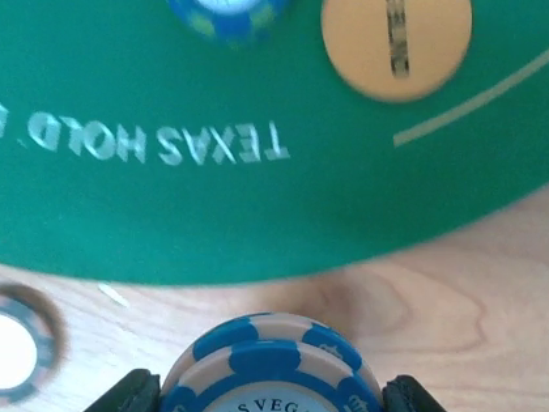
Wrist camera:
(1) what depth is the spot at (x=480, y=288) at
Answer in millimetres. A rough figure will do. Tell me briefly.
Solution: Roughly 180mm.
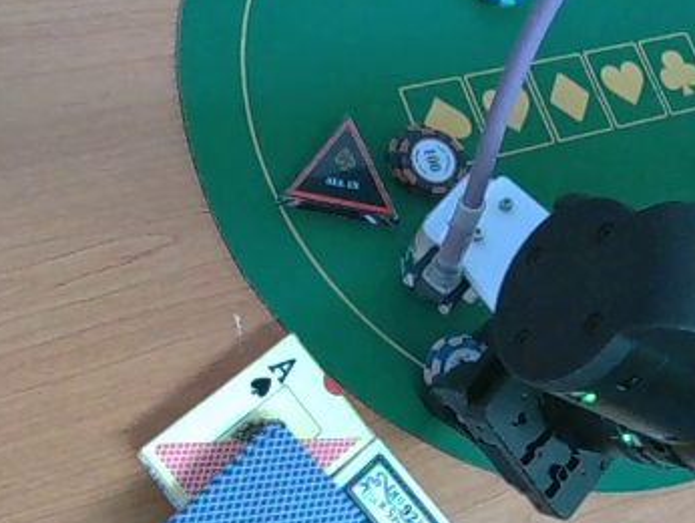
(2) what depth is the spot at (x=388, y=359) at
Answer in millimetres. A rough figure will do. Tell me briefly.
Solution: Roughly 416mm.
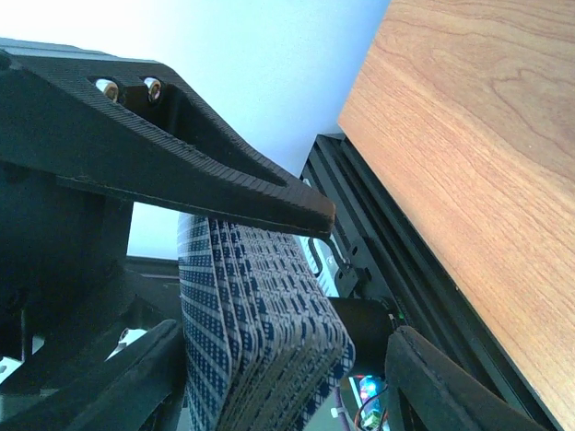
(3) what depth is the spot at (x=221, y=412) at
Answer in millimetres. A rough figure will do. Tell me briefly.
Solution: Roughly 61mm.
